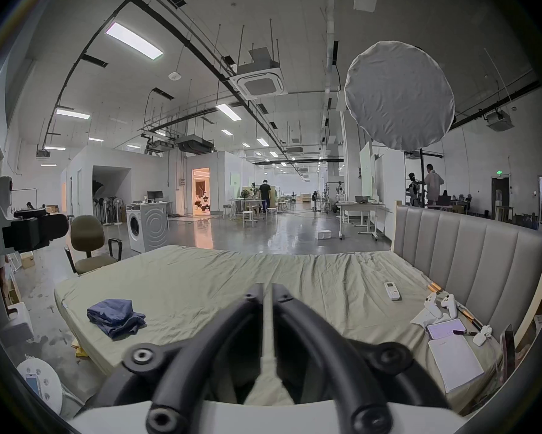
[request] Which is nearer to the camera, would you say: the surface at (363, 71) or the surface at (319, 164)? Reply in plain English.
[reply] Of the surface at (363, 71) and the surface at (319, 164), the camera is closer to the surface at (363, 71).
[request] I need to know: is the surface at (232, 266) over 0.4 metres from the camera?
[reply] yes
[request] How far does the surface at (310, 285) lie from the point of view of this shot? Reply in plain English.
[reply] The surface at (310, 285) has a depth from the camera of 0.79 metres.
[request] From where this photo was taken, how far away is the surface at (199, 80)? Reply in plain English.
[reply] The distance between the lens and the surface at (199, 80) is 4.64 metres.
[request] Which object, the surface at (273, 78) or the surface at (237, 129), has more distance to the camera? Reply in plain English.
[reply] In this photo, of the surface at (273, 78) and the surface at (237, 129), the more distant one is the surface at (237, 129).
